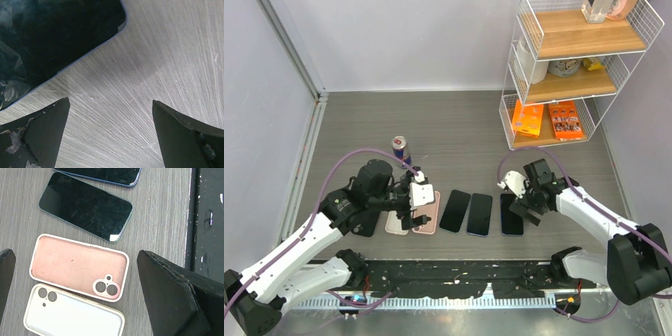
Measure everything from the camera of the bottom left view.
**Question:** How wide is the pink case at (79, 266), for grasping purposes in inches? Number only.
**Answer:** 3.1

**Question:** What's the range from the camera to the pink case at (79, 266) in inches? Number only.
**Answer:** 13.1

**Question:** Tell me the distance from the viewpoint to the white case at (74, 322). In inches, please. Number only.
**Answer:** 12.7

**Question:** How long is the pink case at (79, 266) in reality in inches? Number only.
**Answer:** 6.1

